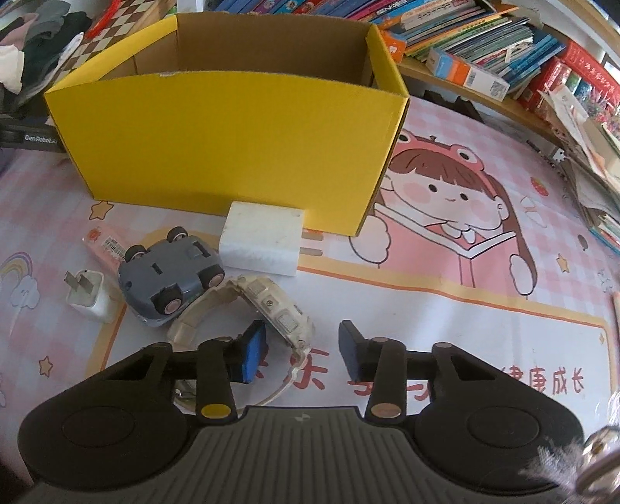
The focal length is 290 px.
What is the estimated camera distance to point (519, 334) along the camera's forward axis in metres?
0.18

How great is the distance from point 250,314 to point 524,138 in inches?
21.77

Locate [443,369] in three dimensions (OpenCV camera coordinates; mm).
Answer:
(40, 31, 69)

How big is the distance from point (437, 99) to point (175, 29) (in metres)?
0.54

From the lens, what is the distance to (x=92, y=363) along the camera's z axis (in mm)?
147

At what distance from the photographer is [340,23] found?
23.4 centimetres

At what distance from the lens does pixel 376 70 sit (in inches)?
7.06

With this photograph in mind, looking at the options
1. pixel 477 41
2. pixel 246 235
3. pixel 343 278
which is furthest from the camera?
pixel 477 41

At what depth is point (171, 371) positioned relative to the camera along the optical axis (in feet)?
0.27

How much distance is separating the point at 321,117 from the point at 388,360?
0.380ft

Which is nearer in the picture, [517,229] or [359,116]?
[359,116]

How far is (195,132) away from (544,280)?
1.082 feet

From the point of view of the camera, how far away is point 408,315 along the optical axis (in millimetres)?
187

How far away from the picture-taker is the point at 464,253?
221 mm

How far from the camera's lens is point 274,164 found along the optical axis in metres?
0.17

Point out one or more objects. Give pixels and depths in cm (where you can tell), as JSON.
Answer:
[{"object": "yellow cardboard box", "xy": [233, 155], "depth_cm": 16.2}, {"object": "desk", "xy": [484, 310], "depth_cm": 19.3}, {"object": "toy car", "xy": [171, 275], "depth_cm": 13.9}, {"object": "white wristwatch", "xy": [248, 322]}]

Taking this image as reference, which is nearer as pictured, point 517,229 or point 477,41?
point 517,229

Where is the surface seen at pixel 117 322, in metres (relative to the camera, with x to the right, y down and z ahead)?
(-0.123, 0.043, 0.165)
